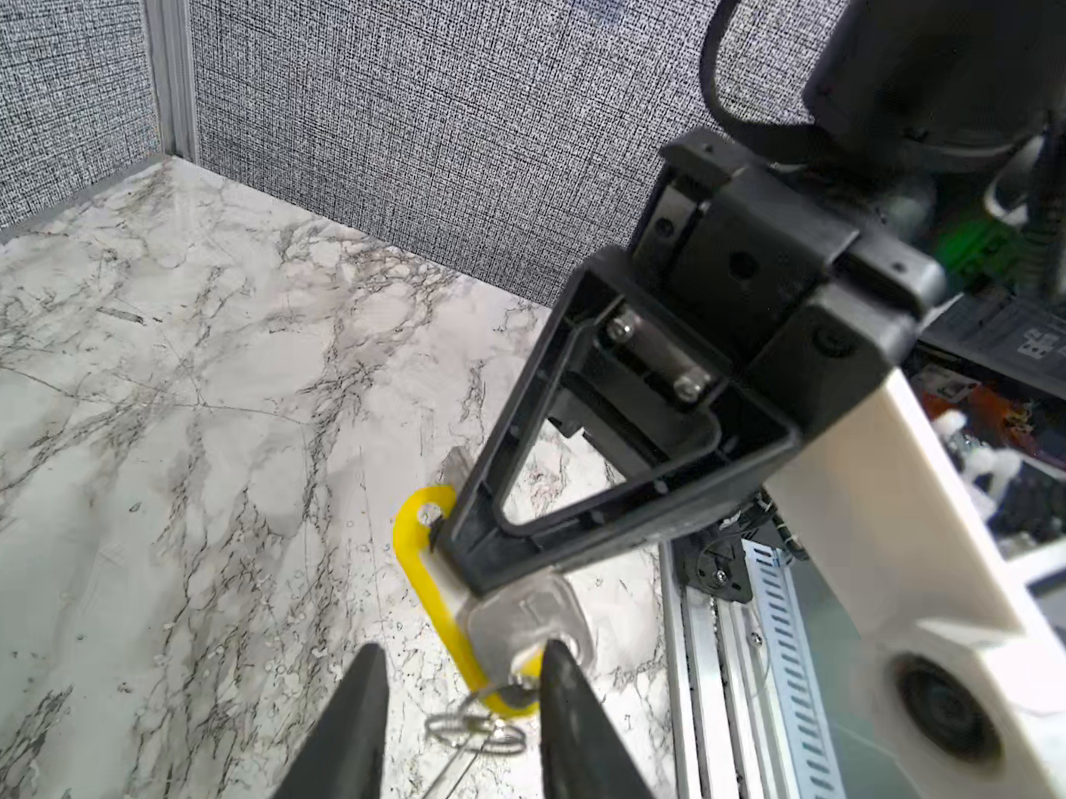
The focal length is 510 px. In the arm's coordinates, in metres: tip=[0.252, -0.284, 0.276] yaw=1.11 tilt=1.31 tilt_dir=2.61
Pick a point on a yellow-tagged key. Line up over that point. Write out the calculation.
Yellow-tagged key: at (414, 557)
Where the gripper would land: (446, 688)
Offset right in the picture ≈ -0.008 m
Offset up in the picture ≈ 0.023 m
Picture right, in the arm's axes = (cos(yaw), sin(yaw)) = (cos(1.11), sin(1.11)) = (0.445, 0.896)
Picture up, in the arm's axes = (-sin(yaw), cos(yaw)) = (-0.896, 0.445)
Move = offset right × picture right + offset up × picture up = -0.008 × (0.445, 0.896) + 0.023 × (-0.896, 0.445) = (-0.024, 0.003) m
Target = tip + move = (0.252, -0.284) + (-0.024, 0.003) = (0.228, -0.281) m
Length of the move = √((-0.024)² + 0.003²) = 0.024 m
Lined up to begin with (within 0.02 m)? 0.024 ≥ 0.02, so no
